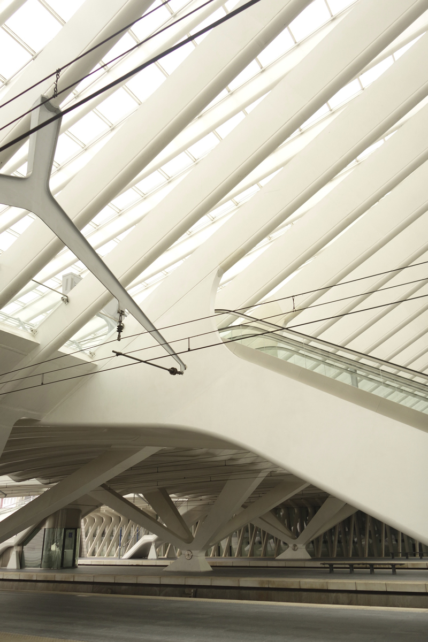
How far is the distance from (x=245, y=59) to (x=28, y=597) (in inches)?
572

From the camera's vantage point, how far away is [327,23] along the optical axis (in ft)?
39.4

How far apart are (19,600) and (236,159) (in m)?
12.3

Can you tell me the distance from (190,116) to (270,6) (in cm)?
192

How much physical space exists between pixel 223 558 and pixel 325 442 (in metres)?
29.3

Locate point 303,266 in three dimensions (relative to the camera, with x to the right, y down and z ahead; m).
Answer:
(3.66, -2.23, 21.12)

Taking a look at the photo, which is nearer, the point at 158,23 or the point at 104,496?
the point at 158,23

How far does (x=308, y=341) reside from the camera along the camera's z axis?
12102 mm

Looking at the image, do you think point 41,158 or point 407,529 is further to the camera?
point 407,529

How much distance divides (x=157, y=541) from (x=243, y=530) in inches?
274

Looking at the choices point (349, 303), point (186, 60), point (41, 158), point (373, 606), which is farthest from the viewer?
point (349, 303)

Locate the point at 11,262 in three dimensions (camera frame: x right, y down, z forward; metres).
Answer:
(-3.70, -1.07, 9.38)

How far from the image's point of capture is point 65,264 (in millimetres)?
15898

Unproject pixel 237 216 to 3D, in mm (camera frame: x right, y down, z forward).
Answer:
(546, -2455, 12070)

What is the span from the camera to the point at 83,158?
13422 millimetres

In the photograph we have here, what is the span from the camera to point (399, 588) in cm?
1280

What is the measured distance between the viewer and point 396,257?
57.4ft

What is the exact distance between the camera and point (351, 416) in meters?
10.4

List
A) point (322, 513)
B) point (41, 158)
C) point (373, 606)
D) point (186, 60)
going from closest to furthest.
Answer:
point (41, 158) < point (186, 60) < point (373, 606) < point (322, 513)

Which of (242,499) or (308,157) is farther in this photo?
(242,499)

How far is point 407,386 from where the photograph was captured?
11.0m

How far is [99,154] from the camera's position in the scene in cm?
862

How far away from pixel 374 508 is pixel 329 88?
7759 mm
